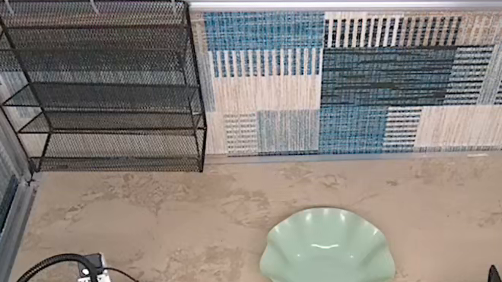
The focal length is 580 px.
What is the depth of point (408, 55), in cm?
109.5
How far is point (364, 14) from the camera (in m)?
1.020
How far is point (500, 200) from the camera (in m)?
1.164
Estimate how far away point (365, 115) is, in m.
1.202
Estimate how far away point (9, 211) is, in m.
1.215
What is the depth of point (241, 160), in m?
1.265
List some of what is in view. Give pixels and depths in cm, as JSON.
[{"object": "black wire shelf rack", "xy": [85, 86], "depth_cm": 112.9}]
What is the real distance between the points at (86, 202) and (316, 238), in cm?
47.9
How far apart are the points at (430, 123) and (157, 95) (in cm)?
56.9
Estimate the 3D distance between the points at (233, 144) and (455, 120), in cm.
47.3
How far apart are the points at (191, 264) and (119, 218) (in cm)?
19.5
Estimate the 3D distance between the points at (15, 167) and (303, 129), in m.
0.620
